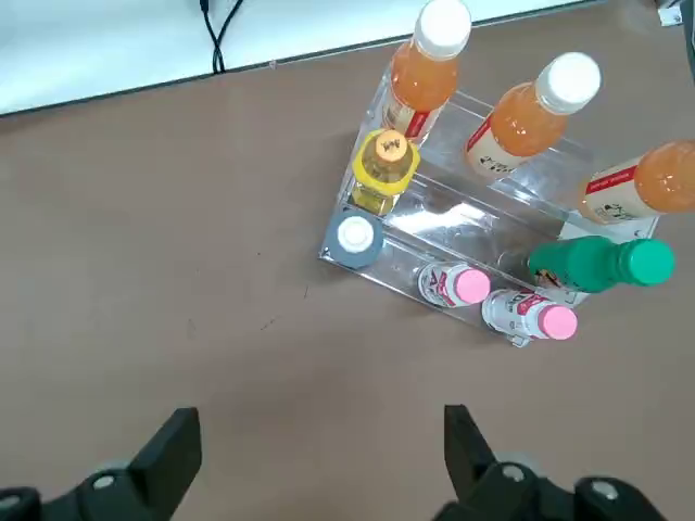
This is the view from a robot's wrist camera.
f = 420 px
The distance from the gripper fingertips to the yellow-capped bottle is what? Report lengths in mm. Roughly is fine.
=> Roughly 266 mm.
